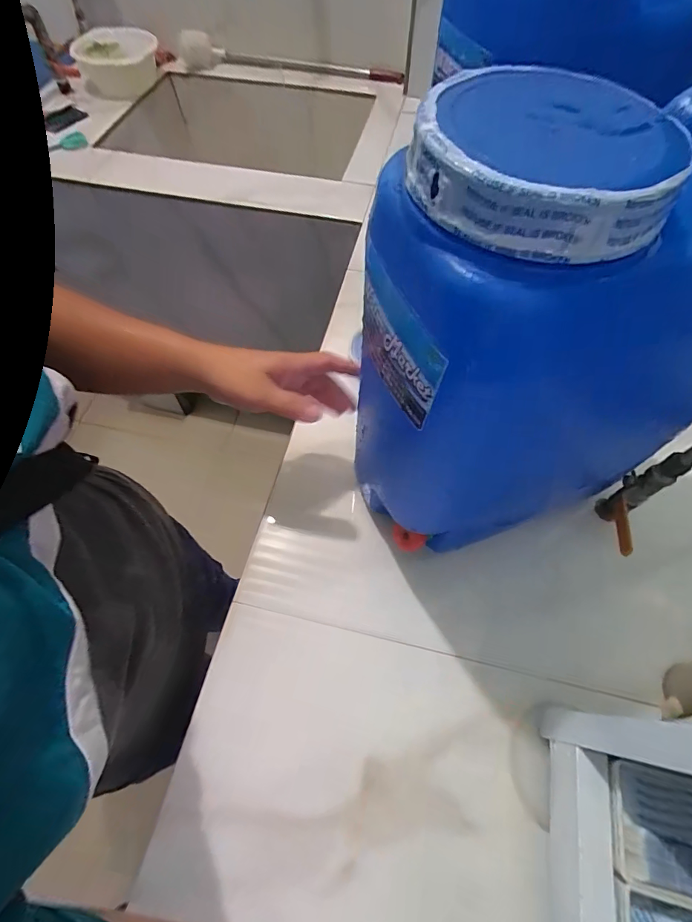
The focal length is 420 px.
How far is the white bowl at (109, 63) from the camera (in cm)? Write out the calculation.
Endpoints: (70, 48), (158, 48)
Real size ≈ 22.8 cm
Size in pixels = 158 − 70 = 88 px
Depth = focal length × real size / size in pixels = 420 × 22.8 / 88 = 108.8 cm
